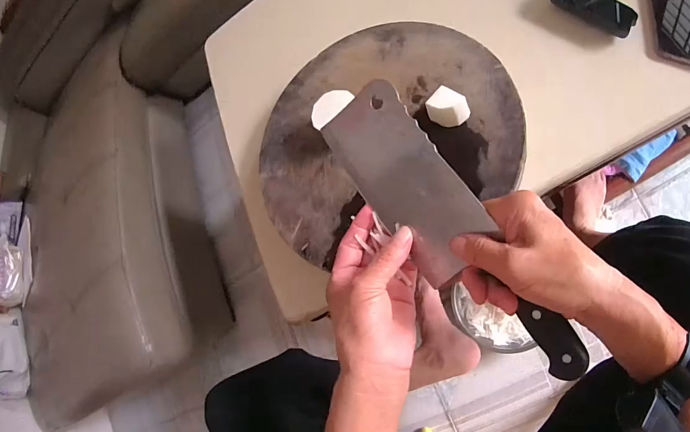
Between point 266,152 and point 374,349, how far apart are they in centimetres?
30.3

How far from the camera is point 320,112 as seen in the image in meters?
0.399

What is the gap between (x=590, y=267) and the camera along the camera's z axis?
7.63 inches

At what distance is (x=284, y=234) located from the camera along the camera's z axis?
1.415 feet

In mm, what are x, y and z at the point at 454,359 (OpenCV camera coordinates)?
(187, 244, 602)

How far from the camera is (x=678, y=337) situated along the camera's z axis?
6.74 inches

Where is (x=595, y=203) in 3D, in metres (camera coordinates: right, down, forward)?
(0.449, -0.037, 0.585)

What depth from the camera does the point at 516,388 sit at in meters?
0.713

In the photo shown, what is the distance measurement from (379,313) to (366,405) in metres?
0.070

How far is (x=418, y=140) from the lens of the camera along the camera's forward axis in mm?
275

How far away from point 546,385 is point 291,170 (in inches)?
27.38

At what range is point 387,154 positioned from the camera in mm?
295

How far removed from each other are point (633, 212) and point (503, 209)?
0.702 metres

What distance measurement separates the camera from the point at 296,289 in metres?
0.479

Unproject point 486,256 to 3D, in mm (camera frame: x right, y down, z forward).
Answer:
(90, 25, 232)

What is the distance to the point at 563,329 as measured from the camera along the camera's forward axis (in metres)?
0.222
